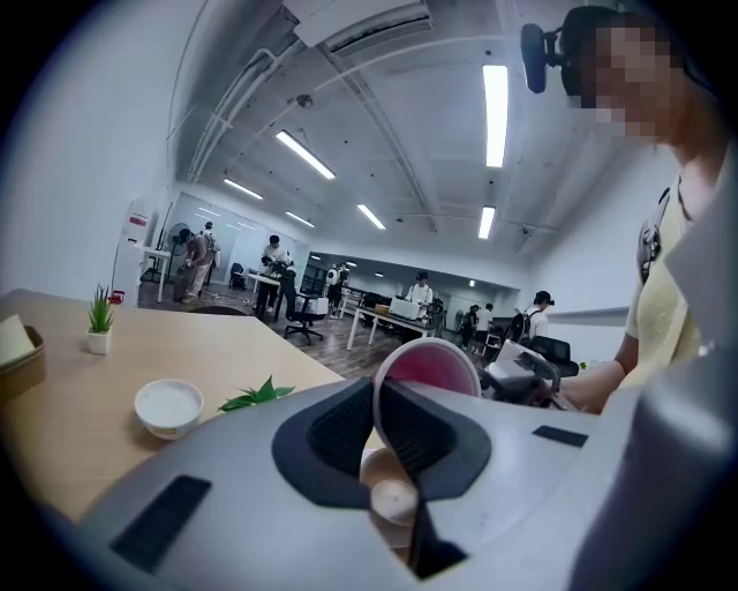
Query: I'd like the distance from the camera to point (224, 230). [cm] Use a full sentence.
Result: Point (224, 230) is at a depth of 398 centimetres.
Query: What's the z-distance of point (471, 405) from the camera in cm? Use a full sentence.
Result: The camera sees point (471, 405) at a depth of 6 centimetres.
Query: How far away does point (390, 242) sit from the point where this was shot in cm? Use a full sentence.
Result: The z-distance from the camera to point (390, 242) is 542 centimetres.
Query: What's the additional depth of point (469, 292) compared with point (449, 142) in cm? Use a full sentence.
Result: The depth gap between point (449, 142) and the farther point (469, 292) is 321 centimetres.
